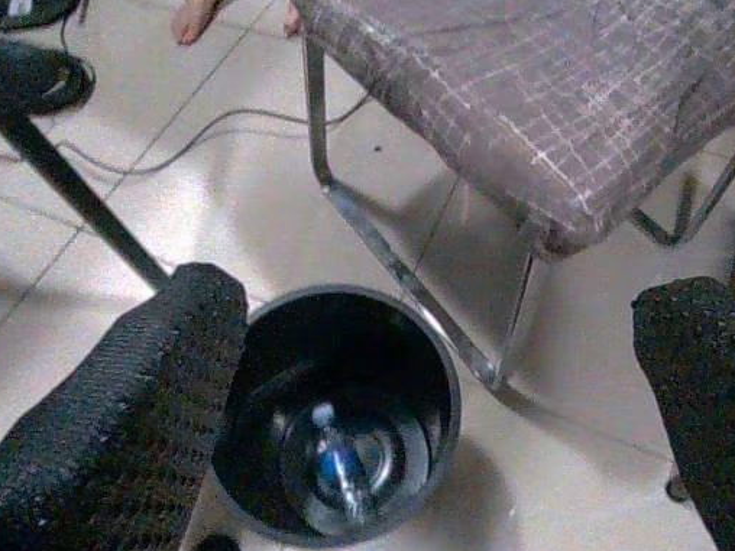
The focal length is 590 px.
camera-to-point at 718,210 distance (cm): 85
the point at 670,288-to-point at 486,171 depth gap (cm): 35
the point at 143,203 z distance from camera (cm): 95
